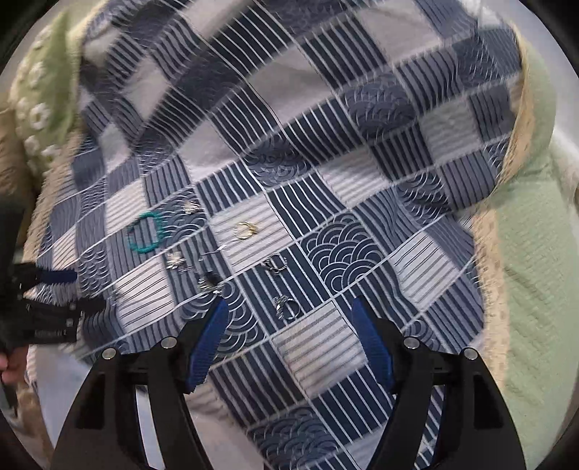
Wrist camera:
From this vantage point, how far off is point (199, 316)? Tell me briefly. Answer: The picture puts point (199, 316) at a depth of 20.5cm.
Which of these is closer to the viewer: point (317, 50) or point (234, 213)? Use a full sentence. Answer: Between point (317, 50) and point (234, 213), the one that comes first in depth is point (317, 50).
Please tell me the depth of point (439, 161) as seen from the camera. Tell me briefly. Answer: The camera depth at point (439, 161) is 22.5cm.
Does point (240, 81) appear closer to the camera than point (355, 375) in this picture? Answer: no
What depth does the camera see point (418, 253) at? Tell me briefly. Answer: Point (418, 253) has a depth from the camera of 22.6cm.
